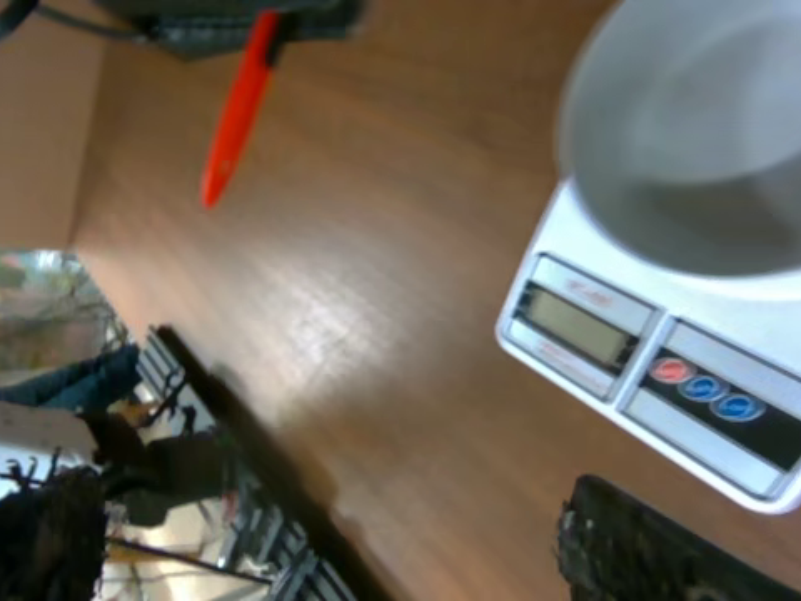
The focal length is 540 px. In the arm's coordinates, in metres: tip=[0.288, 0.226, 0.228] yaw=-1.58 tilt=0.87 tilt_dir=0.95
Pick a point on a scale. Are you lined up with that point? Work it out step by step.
Scale: at (691, 309)
Where the gripper would land, going straight down: (671, 384)
Offset right in the image ≈ 0.009 m
Offset up in the image ≈ 0.035 m
Image right, in the arm's axes = (cos(yaw), sin(yaw)) = (cos(-1.58), sin(-1.58)) = (-0.009, -1.000)
Image up, in the arm's axes = (-sin(yaw), cos(yaw)) = (1.000, -0.009)
Move = offset right × image right + offset up × image up = 0.009 × (-0.009, -1.000) + 0.035 × (1.000, -0.009) = (0.035, -0.009) m
Target = tip + move = (0.288, 0.226) + (0.035, -0.009) = (0.323, 0.217) m
Length of the move = √(0.035² + (-0.009)²) = 0.036 m
Lined up (within 0.02 m)? 0.036 ≥ 0.02, so no
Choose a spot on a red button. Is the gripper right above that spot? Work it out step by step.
Red button: at (670, 369)
Where the gripper would land, going straight down: (671, 384)
Offset right in the image ≈ -0.001 m
Offset up in the image ≈ 0.007 m
Image right, in the arm's axes = (cos(yaw), sin(yaw)) = (cos(-1.58), sin(-1.58)) = (-0.009, -1.000)
Image up, in the arm's axes = (-sin(yaw), cos(yaw)) = (1.000, -0.009)
Move = offset right × image right + offset up × image up = -0.001 × (-0.009, -1.000) + 0.007 × (1.000, -0.009) = (0.007, 0.001) m
Target = tip + move = (0.288, 0.226) + (0.007, 0.001) = (0.295, 0.227) m
Length of the move = √(0.007² + 0.001²) = 0.007 m
Lined up (within 0.02 m)? 0.007 < 0.02, so yes
